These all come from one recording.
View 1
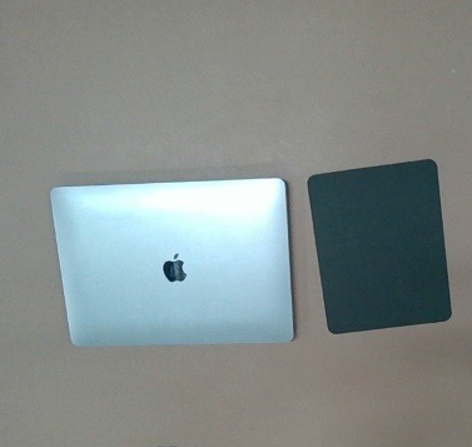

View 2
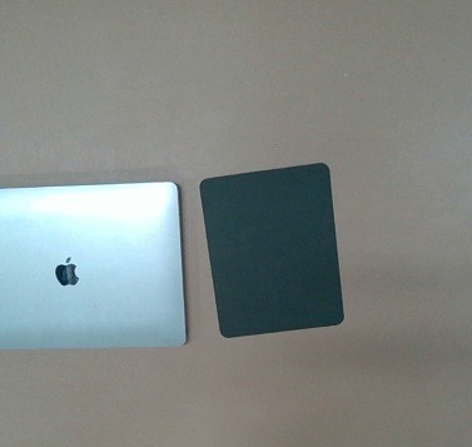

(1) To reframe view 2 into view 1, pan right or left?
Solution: left
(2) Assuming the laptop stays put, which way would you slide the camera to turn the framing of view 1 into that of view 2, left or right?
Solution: right
